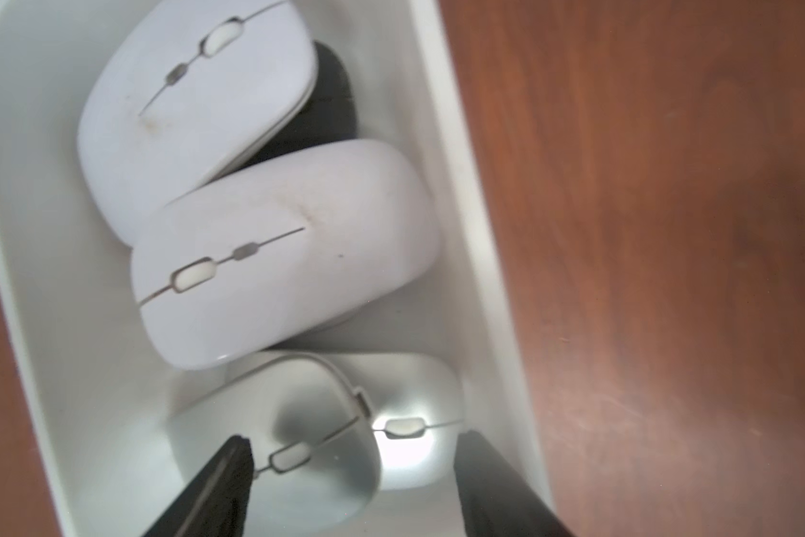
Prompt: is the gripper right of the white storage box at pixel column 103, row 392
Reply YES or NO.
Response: YES

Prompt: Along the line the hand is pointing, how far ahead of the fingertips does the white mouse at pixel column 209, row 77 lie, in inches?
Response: approximately 2.3 in

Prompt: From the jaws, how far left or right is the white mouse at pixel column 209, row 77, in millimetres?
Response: 49 mm left

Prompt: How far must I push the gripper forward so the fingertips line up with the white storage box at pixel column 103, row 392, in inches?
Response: approximately 1.4 in

